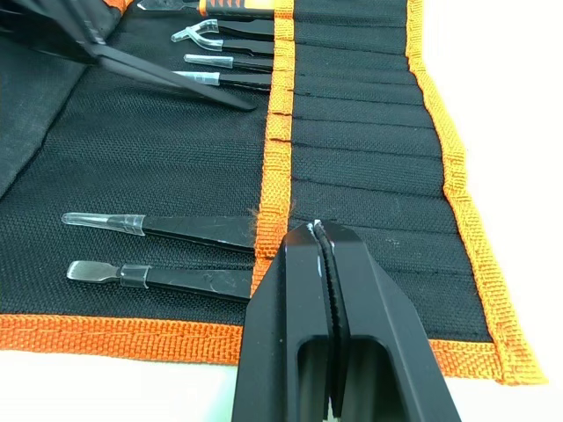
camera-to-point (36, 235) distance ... 10.8 centimeters.
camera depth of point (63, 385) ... 8.8 centimeters.
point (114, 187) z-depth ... 12.0 centimeters.
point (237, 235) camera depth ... 10.7 centimeters.
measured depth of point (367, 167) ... 12.6 centimeters.
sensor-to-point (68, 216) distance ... 11.1 centimeters.
